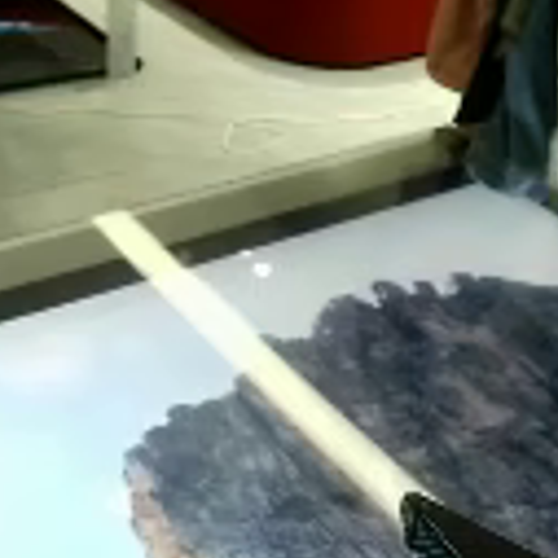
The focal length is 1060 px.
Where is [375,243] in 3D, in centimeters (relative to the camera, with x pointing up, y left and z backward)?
(3.4, -9.3, -104.7)

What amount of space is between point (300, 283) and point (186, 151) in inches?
10.94

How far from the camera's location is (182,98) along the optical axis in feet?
4.253

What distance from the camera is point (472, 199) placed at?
113.5 cm

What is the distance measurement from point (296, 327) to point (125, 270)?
0.173 metres

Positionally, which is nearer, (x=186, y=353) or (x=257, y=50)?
(x=186, y=353)

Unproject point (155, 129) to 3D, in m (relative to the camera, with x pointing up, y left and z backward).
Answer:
(0.172, 0.141, -1.220)

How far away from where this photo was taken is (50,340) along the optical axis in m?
0.874

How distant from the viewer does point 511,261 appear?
104.2 cm

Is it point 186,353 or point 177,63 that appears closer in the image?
point 186,353

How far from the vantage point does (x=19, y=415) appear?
79.4 centimetres

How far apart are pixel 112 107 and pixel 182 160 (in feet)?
0.493

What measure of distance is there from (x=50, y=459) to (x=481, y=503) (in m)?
0.311

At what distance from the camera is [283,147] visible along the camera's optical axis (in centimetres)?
121.2

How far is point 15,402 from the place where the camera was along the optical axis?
2.645ft

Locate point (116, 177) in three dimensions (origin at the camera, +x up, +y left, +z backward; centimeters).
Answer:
(10.8, 17.2, -111.9)

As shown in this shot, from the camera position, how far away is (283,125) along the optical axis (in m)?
1.255

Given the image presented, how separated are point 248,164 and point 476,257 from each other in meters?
0.276

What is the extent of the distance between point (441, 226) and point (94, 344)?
0.393 metres

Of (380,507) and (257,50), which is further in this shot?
(257,50)

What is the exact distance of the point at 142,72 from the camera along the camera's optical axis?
1351mm
